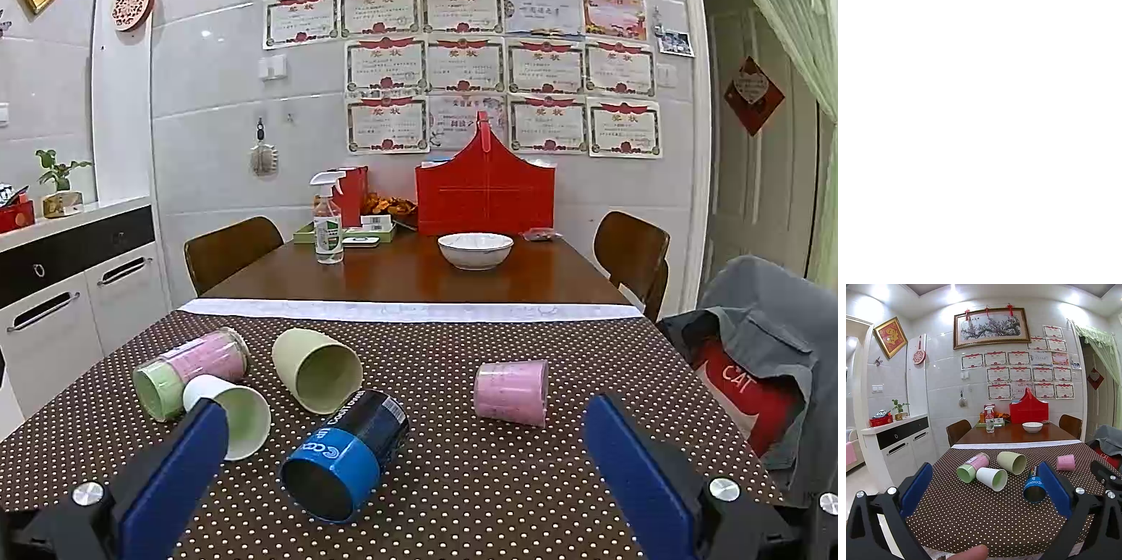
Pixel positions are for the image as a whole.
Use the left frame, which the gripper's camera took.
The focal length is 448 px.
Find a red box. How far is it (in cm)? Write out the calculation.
Position in the image: (484, 198)
Edges: (415, 175), (554, 173)
Span in the image = sqrt((554 - 415)^2 + (175 - 173)^2) = 139 px
Physical span ≈ 41.8 cm
Distance from the camera = focal length * physical span / span in the image = 448 * 41.8 / 139 = 134.7 cm
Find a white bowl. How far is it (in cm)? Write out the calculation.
Position in the image: (473, 249)
Edges: (440, 251), (509, 251)
Span in the image = 509 - 440 = 69 px
Physical span ≈ 15.0 cm
Distance from the camera = focal length * physical span / span in the image = 448 * 15.0 / 69 = 97.4 cm
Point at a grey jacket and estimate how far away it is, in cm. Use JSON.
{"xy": [787, 348], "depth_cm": 52.0}
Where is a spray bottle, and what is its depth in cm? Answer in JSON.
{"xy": [330, 228], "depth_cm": 103.6}
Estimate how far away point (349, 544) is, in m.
0.283
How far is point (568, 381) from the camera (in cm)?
49.3
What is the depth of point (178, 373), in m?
0.424
